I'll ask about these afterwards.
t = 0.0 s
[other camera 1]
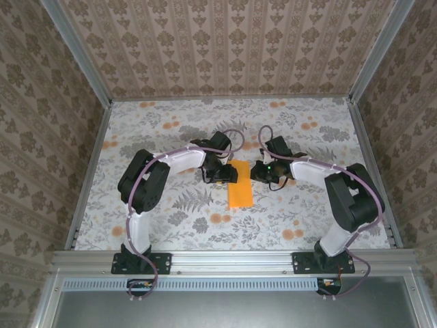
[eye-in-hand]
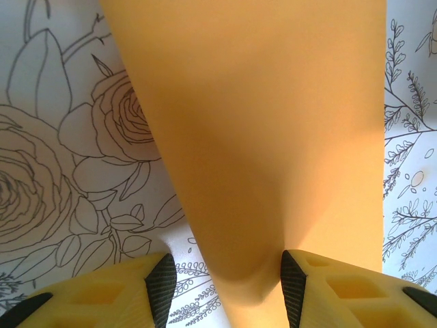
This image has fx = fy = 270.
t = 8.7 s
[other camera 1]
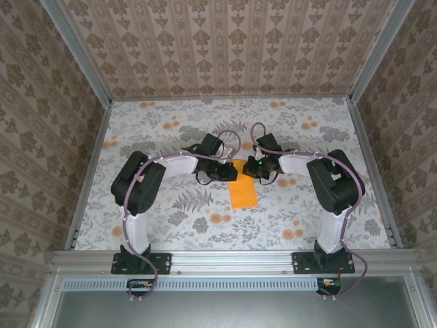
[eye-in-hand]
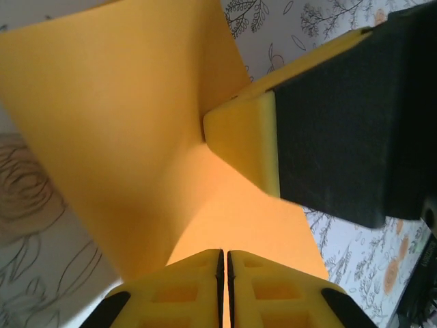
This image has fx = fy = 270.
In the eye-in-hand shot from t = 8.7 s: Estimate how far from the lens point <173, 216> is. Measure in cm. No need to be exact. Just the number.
11
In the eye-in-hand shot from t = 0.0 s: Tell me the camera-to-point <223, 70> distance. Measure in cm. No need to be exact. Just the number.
7
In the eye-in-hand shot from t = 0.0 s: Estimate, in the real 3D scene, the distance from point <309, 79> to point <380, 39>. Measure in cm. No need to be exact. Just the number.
3
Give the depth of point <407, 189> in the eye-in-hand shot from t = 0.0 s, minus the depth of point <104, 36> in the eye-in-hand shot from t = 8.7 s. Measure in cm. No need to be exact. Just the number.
6
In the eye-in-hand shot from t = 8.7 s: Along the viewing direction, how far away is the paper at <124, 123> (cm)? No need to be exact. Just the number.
9
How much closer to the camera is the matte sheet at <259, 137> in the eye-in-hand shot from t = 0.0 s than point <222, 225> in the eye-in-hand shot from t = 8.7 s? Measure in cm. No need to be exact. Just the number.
4
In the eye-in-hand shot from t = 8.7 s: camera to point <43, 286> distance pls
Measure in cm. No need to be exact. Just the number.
8
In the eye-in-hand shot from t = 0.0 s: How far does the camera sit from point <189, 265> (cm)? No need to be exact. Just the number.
10
